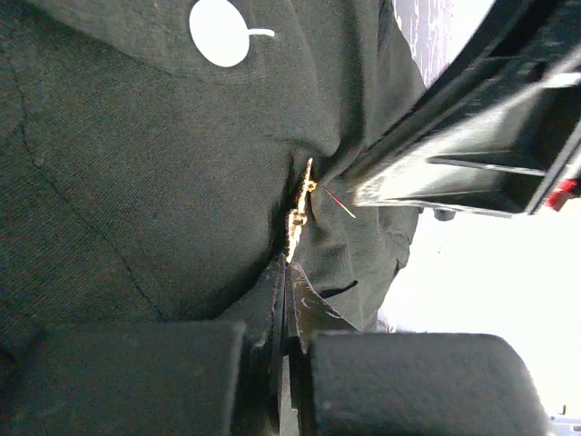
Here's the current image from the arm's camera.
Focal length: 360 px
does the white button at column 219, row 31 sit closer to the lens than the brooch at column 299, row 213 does yes
